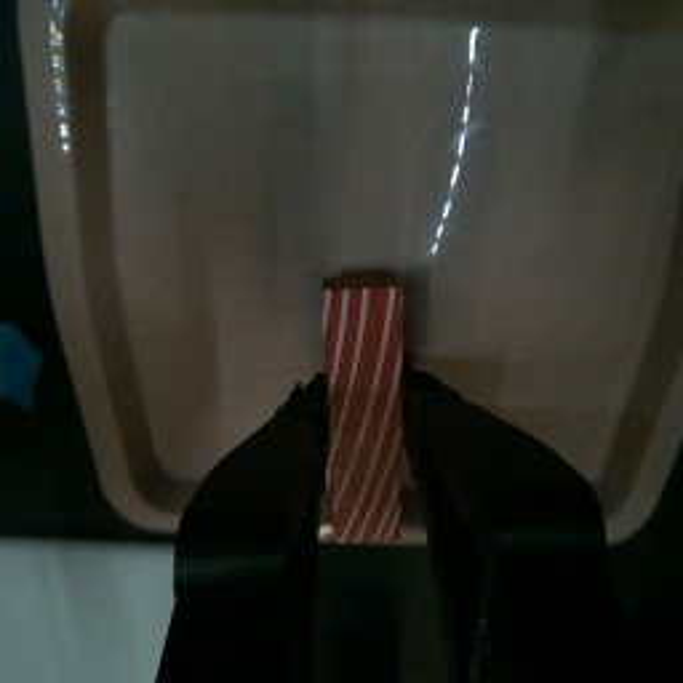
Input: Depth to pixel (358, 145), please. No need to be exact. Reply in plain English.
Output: About 120 mm.
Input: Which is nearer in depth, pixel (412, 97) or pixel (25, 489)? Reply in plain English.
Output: Pixel (412, 97) is in front.
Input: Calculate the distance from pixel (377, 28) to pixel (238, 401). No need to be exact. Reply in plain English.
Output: It comes to 98 mm.
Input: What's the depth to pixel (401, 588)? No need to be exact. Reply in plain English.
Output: Estimated at 180 mm.
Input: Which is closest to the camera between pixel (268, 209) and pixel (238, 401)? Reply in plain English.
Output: Pixel (268, 209), it seems.
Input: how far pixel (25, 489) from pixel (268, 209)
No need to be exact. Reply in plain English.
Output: I get 135 mm.
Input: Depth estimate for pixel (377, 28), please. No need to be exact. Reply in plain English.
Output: Estimated at 111 mm.
